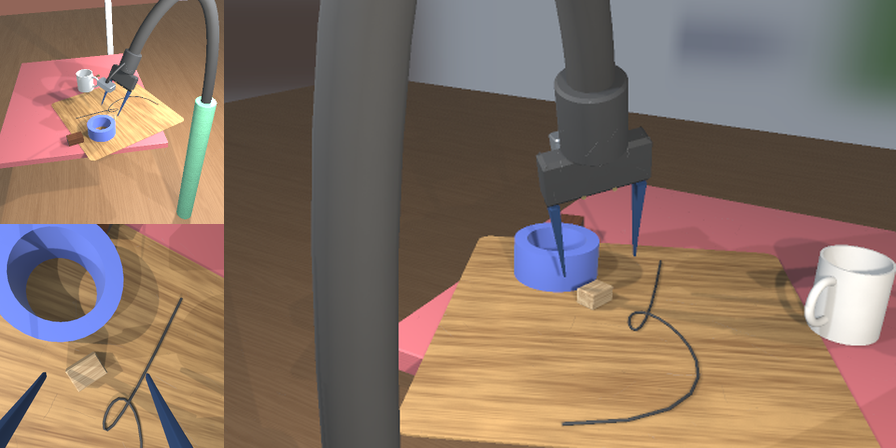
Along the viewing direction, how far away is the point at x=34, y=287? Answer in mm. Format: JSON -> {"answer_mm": 162}
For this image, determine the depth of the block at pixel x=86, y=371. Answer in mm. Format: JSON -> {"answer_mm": 154}
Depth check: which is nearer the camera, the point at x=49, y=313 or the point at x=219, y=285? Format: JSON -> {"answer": "point at x=49, y=313"}
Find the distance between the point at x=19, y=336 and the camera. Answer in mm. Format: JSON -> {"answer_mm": 157}
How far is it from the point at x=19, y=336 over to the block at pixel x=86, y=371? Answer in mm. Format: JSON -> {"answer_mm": 79}
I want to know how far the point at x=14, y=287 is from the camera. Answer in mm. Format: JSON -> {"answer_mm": 125}
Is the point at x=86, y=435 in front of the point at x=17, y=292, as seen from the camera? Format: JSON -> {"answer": false}
